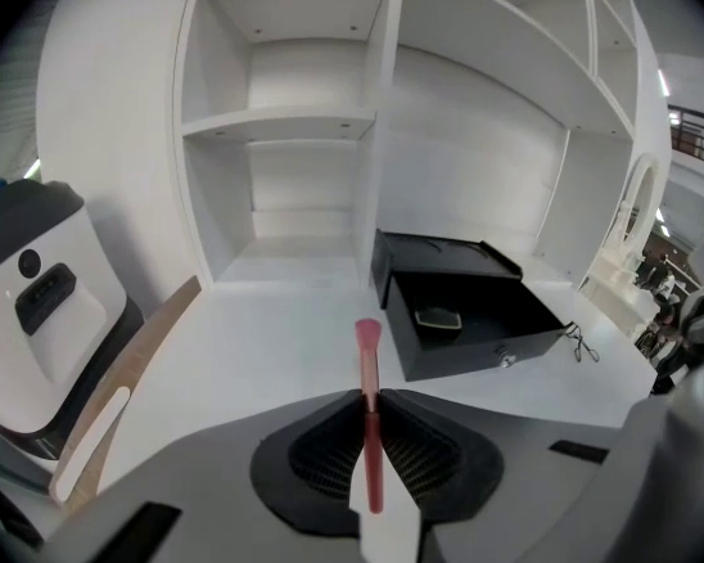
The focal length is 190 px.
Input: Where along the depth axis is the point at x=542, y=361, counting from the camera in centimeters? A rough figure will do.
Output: ~19cm.
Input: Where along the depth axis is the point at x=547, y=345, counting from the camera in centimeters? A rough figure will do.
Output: ~18cm.
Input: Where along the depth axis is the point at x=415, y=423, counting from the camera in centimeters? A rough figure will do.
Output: ~6cm.
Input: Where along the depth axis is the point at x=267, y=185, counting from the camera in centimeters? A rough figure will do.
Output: ~44cm.
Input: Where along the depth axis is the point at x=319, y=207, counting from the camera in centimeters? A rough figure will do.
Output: ~48cm.
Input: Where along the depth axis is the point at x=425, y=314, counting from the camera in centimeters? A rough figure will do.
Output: ~25cm.
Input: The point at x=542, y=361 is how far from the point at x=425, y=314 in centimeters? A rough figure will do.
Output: ~20cm.
